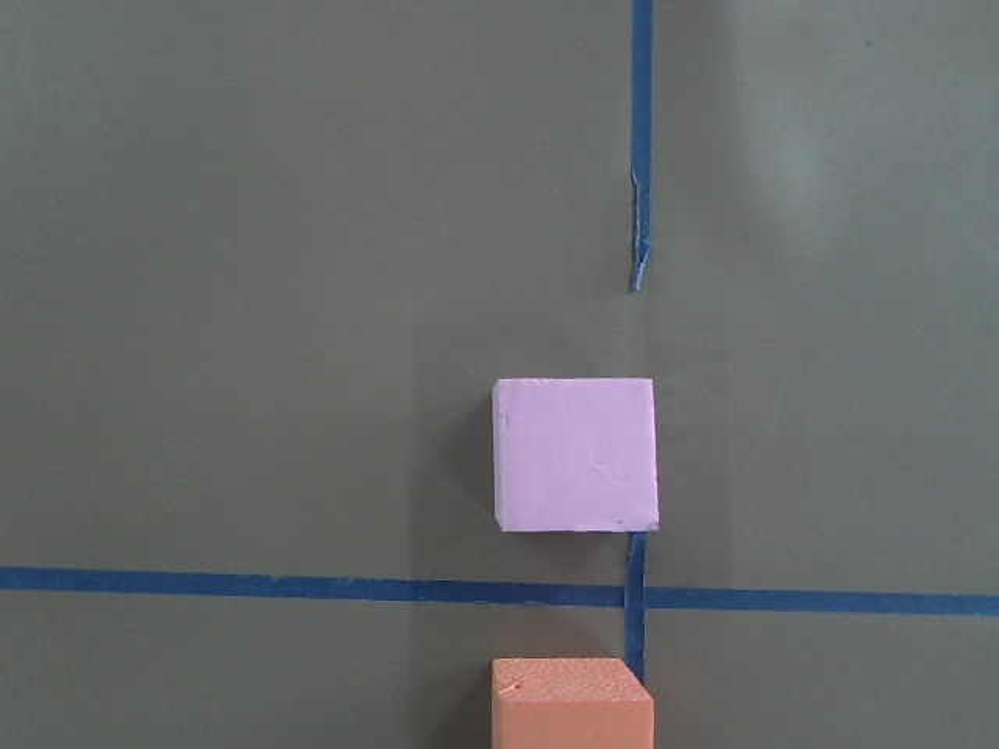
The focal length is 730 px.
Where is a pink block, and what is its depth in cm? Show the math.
Location: (573, 440)
Opposite edges: (494, 455), (654, 455)
Span in pixels = 654 − 494 = 160 px
Real span ≈ 6.3 cm
Depth = focal length × real span / span in pixels = 730 × 6.3 / 160 = 28.7 cm
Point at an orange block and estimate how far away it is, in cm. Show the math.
Location: (553, 702)
Opposite edges: (492, 703), (651, 703)
Span in pixels = 651 − 492 = 159 px
Real span ≈ 6.0 cm
Depth = focal length × real span / span in pixels = 730 × 6.0 / 159 = 27.5 cm
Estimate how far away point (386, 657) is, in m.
0.328
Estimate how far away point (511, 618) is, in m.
0.333
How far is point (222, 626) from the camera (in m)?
0.326
